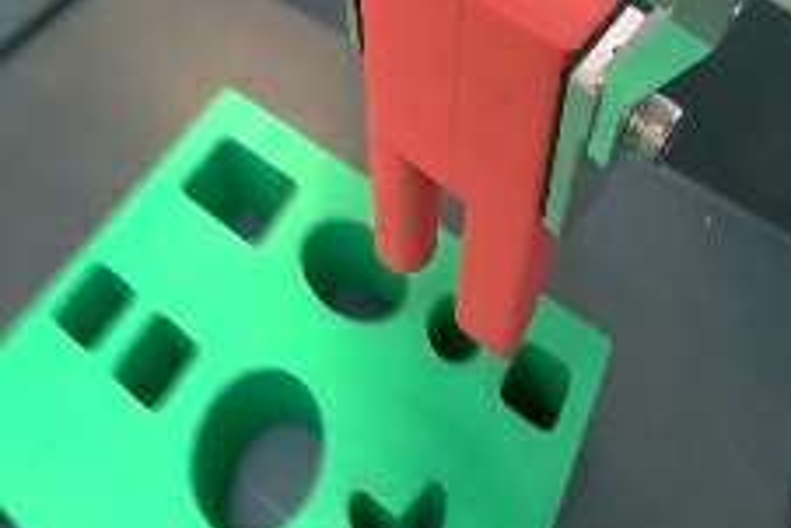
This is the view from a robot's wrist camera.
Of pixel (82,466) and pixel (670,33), pixel (670,33) is higher.
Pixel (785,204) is 16 mm above the floor.
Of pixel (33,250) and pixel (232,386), pixel (232,386) is higher.
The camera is 269 mm above the floor.
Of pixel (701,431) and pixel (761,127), pixel (761,127) is higher.
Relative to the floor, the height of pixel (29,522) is 49 mm.
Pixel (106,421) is 49 mm above the floor.
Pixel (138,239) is 49 mm above the floor.
